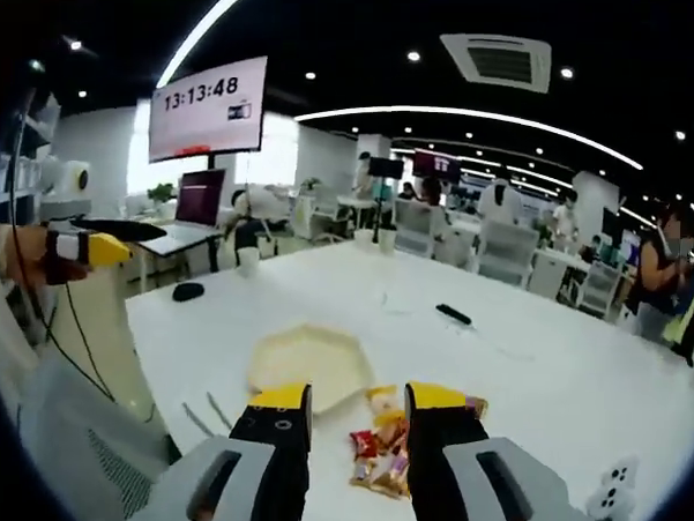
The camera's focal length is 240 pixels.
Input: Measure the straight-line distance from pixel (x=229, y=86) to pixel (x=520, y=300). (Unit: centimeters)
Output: Straight line: 132.6 cm.
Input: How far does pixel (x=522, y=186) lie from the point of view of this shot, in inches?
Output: 182.6 in.
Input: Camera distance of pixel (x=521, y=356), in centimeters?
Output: Roughly 45.4 cm from the viewpoint.
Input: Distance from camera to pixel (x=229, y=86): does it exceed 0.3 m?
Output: yep
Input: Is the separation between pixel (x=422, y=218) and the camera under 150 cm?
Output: nope
